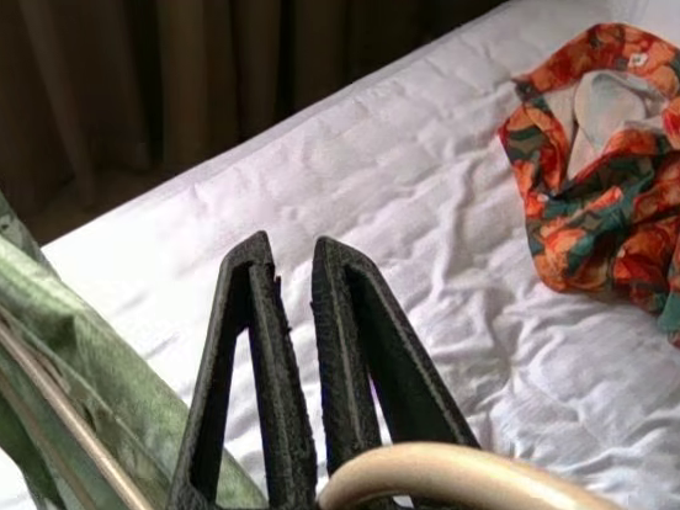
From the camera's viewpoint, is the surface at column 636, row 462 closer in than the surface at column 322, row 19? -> Yes.
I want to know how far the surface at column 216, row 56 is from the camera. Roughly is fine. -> Around 1.72 meters.
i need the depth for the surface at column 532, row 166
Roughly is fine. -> Maybe 1.02 meters.
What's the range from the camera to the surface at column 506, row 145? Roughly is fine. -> The surface at column 506, row 145 sits about 1.05 meters away.
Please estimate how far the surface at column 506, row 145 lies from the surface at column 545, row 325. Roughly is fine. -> Approximately 0.27 meters.
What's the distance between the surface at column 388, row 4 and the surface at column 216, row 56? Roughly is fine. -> The distance is about 0.50 meters.
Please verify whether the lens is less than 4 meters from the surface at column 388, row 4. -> Yes.
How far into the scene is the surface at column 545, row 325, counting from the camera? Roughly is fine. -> Its depth is about 0.90 meters.
